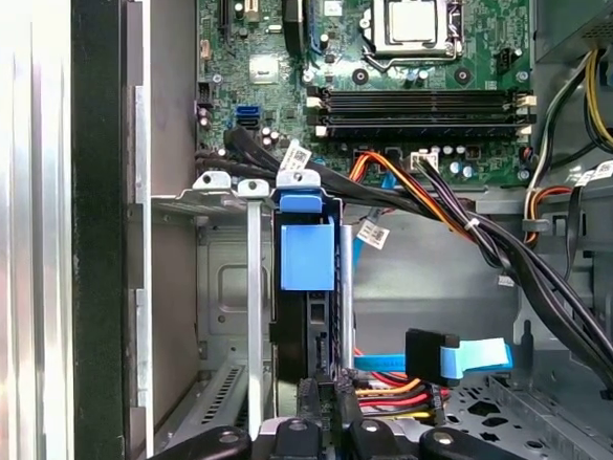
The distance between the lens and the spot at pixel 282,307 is 16.8 cm.
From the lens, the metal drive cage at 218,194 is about 17.6 cm away.
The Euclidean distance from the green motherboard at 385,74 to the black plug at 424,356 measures 23.8 cm.
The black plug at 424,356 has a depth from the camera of 12.5 cm.
